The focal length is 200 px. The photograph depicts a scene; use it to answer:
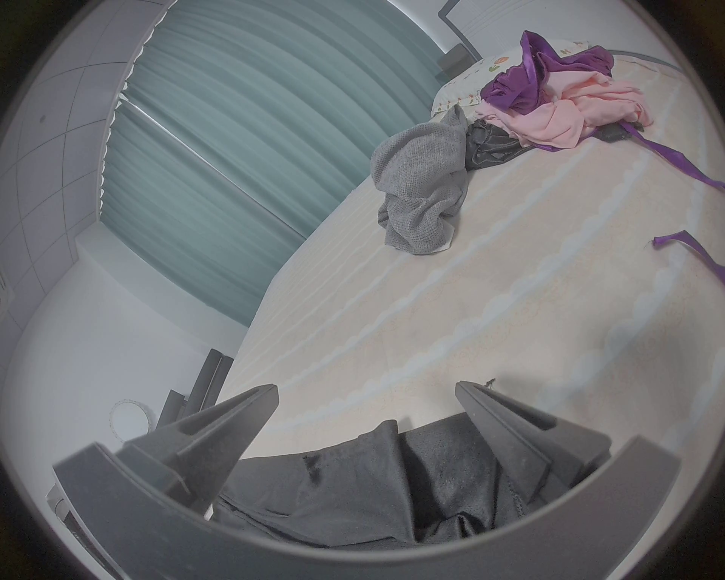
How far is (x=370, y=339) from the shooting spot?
0.232 meters

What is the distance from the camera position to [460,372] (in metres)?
0.133

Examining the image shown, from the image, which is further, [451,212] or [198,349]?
[198,349]

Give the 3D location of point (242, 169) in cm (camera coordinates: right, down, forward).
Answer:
(-89.1, -89.9, 116.9)

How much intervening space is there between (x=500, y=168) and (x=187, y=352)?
2840 millimetres

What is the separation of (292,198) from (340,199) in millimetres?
373

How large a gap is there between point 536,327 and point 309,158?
1497 mm

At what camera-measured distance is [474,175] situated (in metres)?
0.258

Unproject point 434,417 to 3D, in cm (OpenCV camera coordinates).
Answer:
(5.4, 9.5, 12.7)

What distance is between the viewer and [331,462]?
0.479 feet

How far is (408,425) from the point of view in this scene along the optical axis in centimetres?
13.6

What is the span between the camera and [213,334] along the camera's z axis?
1.979 m

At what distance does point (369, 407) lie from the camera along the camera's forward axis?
17.5 cm

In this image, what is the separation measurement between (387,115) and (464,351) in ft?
4.806

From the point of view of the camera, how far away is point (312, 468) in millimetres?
152

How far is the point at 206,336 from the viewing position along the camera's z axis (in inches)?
74.71

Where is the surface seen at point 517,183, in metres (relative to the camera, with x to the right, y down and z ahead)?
(0.191, -0.131, 0.182)

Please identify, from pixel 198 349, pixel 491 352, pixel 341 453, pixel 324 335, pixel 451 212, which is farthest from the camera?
pixel 198 349

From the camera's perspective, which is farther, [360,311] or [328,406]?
[360,311]

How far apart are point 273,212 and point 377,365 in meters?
1.564

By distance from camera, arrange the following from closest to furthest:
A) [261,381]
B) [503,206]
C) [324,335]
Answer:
[503,206]
[324,335]
[261,381]

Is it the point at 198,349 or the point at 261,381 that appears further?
the point at 198,349

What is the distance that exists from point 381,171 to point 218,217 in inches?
68.91
